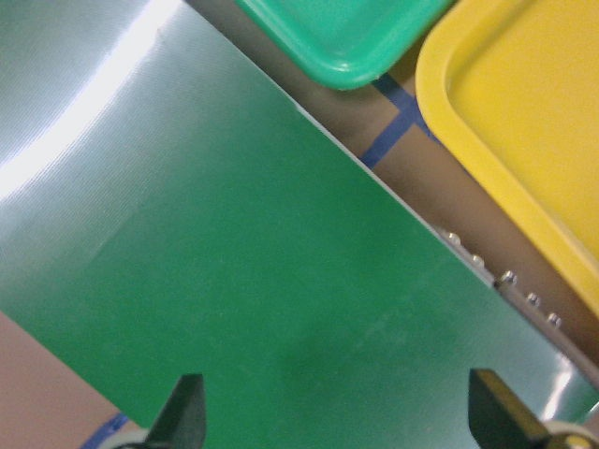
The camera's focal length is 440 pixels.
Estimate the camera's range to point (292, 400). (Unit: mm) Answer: about 189 mm
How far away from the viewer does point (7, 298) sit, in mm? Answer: about 183 mm
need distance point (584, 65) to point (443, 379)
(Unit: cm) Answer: about 18.4 cm
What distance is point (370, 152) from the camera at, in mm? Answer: about 243 mm
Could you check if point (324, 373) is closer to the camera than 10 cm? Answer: no
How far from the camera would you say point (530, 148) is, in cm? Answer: about 24.0 cm
